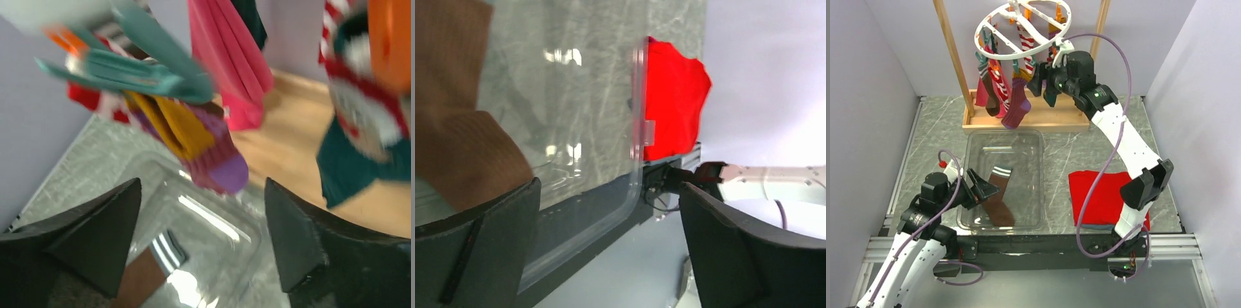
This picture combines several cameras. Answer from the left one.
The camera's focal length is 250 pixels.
Operator: How far forward, along the gripper's axis, is the teal peg at (x=128, y=70) from the tips of the jaws, in millimetres? No need to be exact. Say it as you would aloud.
Robot: thirty-five millimetres
Operator: What's the horizontal offset of the teal peg at (x=128, y=70) from the tool tip in this view, in millimetres? No need to be exact. Say it as you would aloud.
Robot: thirty-eight millimetres left
